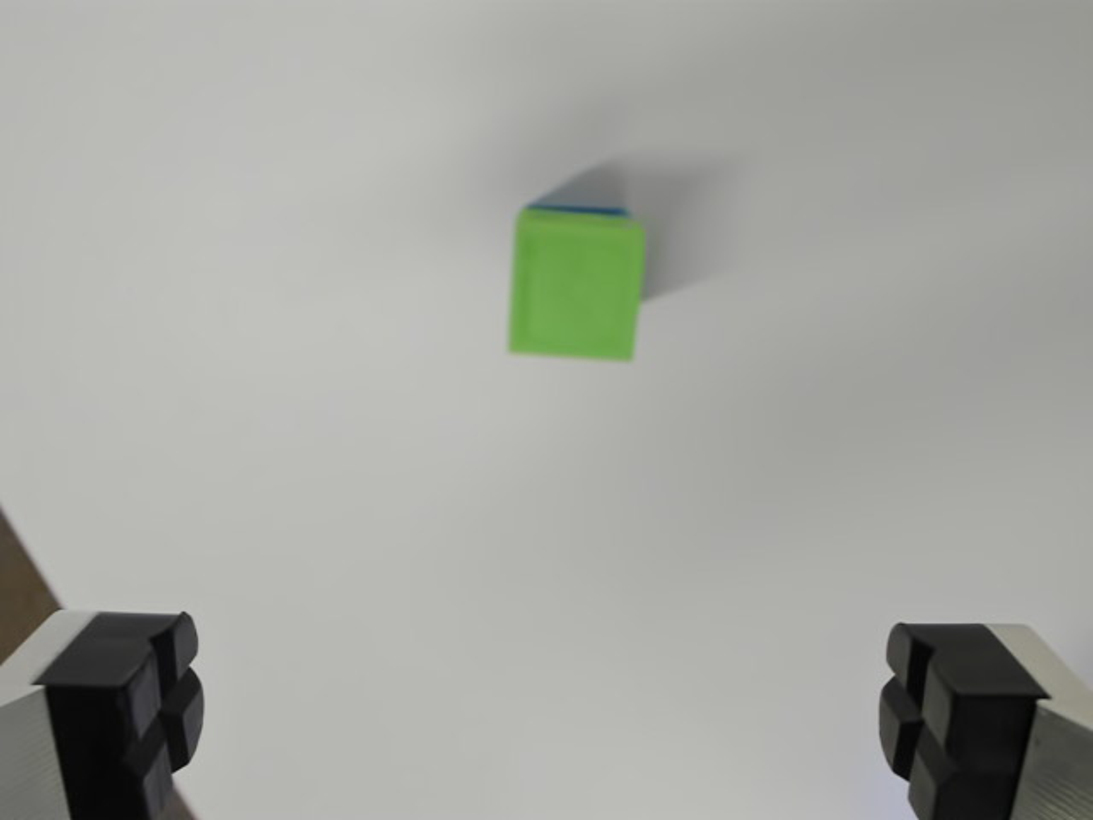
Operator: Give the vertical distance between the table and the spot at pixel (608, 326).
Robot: It's 4.3 inches up.
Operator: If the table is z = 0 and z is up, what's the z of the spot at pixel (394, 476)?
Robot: Its height is 0.0 inches.
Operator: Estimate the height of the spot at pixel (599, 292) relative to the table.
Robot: It's 4.3 inches up.
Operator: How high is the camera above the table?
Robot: The camera is at 18.2 inches.
